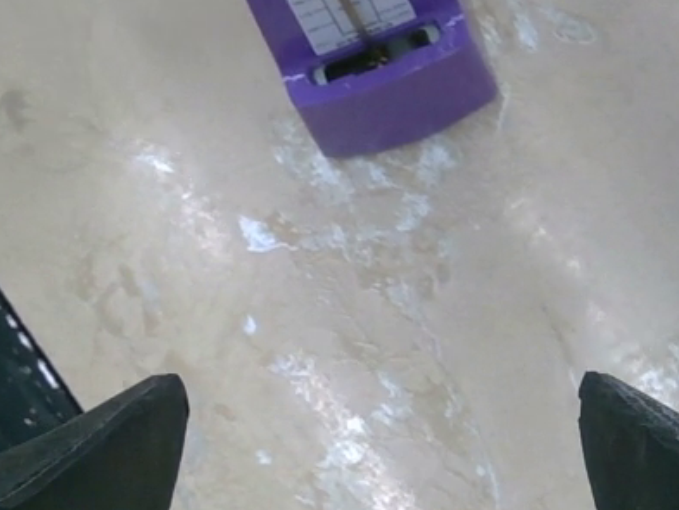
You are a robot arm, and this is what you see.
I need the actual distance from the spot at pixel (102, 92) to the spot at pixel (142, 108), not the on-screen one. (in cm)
2.5

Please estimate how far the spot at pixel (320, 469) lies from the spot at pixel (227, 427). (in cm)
5.5

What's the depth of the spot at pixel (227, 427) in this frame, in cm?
40.3

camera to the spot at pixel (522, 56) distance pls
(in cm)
37.0

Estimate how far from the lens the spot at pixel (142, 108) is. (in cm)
41.8

